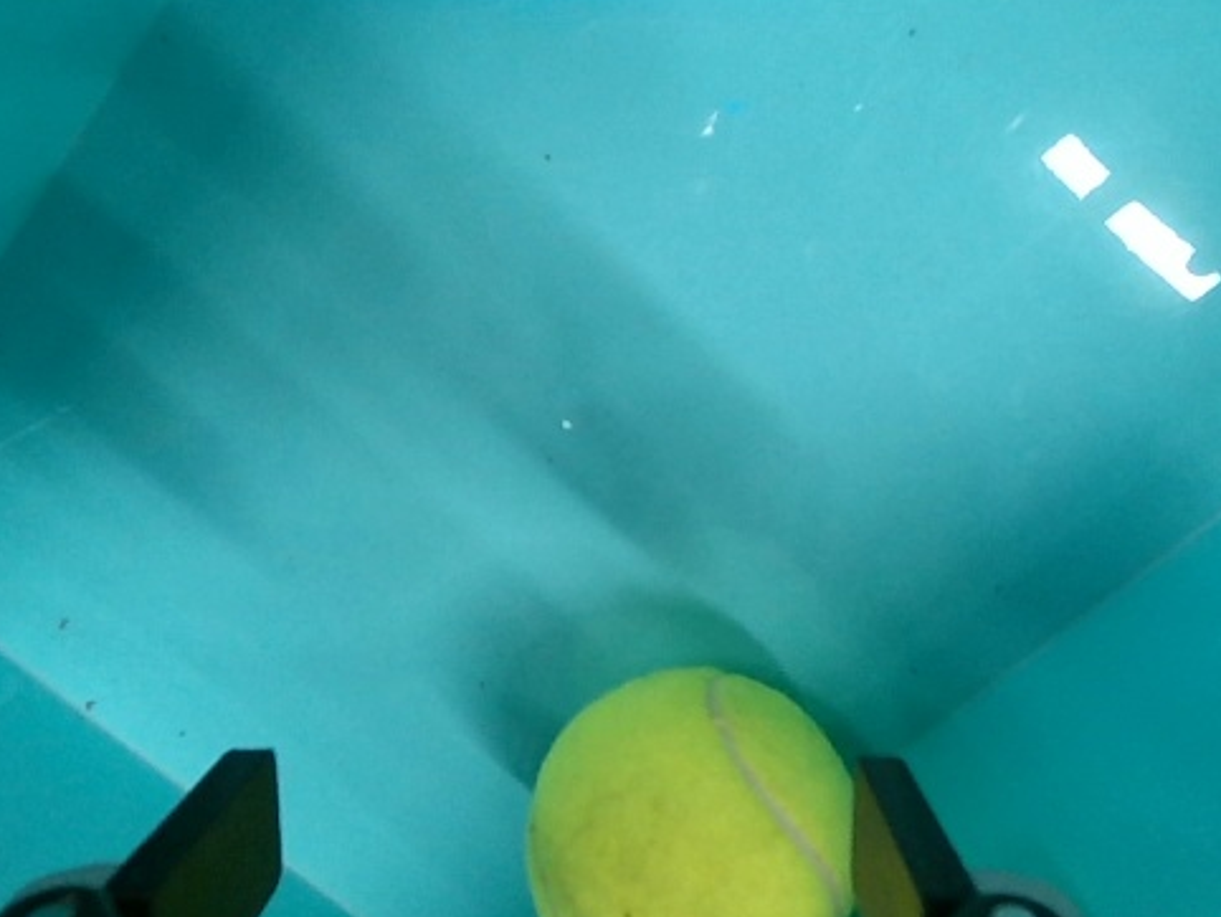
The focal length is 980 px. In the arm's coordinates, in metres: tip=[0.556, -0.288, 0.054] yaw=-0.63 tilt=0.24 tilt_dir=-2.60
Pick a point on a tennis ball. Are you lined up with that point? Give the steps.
Tennis ball: pixel (692, 844)
Going straight down, the gripper lands at: (609, 619)
Offset right in the picture ≈ 0.019 m
Offset up in the picture ≈ -0.018 m
Picture right, in the arm's axes = (cos(yaw), sin(yaw)) = (cos(-0.63), sin(-0.63)) = (0.808, -0.589)
Picture up, in the arm's axes = (-sin(yaw), cos(yaw)) = (0.589, 0.808)
Move = offset right * picture right + offset up * picture up = 0.019 * (0.808, -0.589) + (-0.018) * (0.589, 0.808) = (0.005, -0.026) m
Target = tip + move = (0.556, -0.288) + (0.005, -0.026) = (0.561, -0.314) m
Distance to move = sqrt(0.005^2 + (-0.026)^2) = 0.026 m
Lined up (within 0.02 m)? 0.026 >= 0.02, so no
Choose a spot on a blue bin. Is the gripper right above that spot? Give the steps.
Blue bin: pixel (583, 241)
Going straight down, the gripper lands at: (609, 619)
Offset right in the picture ≈ -0.003 m
Offset up in the picture ≈ 0.082 m
Picture right, in the arm's axes = (cos(yaw), sin(yaw)) = (cos(-0.63), sin(-0.63)) = (0.808, -0.589)
Picture up, in the arm's axes = (-sin(yaw), cos(yaw)) = (0.589, 0.808)
Move = offset right * picture right + offset up * picture up = -0.003 * (0.808, -0.589) + 0.082 * (0.589, 0.808) = (0.046, 0.068) m
Target = tip + move = (0.556, -0.288) + (0.046, 0.068) = (0.602, -0.220) m
Distance to move = sqrt(0.046^2 + 0.068^2) = 0.082 m
Lined up (within 0.02 m)? 0.082 >= 0.02, so no
